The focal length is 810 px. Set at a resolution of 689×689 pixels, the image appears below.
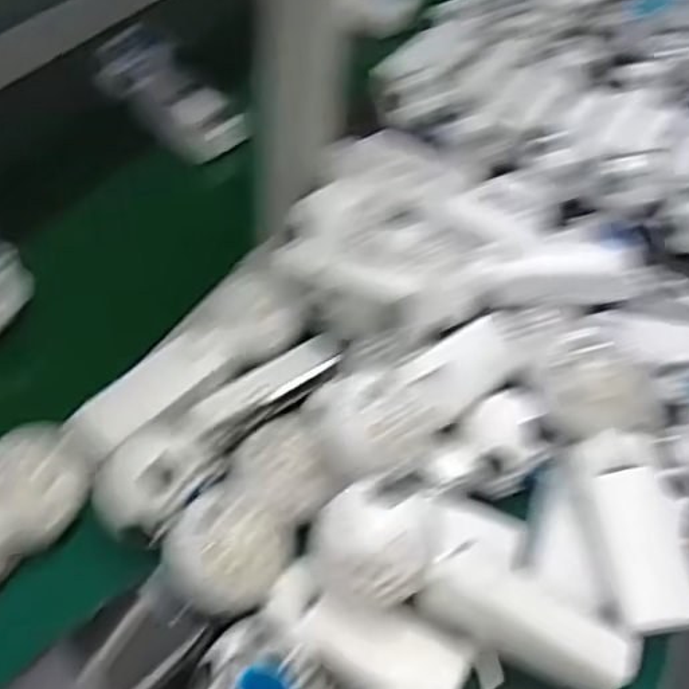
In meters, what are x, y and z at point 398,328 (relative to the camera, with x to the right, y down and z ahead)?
(0.035, -0.011, 0.535)

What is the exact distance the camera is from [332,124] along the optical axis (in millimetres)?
960

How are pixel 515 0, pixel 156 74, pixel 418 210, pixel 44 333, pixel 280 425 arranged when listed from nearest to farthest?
pixel 280 425, pixel 418 210, pixel 44 333, pixel 156 74, pixel 515 0

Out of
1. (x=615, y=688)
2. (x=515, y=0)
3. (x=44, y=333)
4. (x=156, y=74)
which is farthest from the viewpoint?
(x=515, y=0)

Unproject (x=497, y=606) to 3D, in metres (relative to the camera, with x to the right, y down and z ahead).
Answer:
(0.081, 0.139, 0.437)

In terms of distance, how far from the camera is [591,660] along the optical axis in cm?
42.7

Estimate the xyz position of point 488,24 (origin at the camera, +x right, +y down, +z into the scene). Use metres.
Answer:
(0.152, -0.339, 0.863)

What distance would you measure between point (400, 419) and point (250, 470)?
0.304 feet

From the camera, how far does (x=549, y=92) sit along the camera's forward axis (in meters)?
0.785

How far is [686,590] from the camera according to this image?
437 millimetres

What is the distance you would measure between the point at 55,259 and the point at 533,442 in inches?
17.95

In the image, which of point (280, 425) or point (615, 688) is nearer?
point (615, 688)

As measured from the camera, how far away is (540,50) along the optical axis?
0.826m

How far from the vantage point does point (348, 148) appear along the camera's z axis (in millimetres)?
728

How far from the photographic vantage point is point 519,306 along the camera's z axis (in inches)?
22.04

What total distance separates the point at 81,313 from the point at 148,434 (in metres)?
0.263

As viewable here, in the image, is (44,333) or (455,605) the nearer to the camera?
(455,605)

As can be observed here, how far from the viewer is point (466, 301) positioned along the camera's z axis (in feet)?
1.806

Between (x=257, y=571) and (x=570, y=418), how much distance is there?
0.665 ft

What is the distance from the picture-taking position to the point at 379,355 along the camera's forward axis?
53.7cm

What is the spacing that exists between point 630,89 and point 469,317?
1.297 ft

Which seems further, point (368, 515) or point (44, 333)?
point (44, 333)

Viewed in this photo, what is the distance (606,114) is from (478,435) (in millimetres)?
416
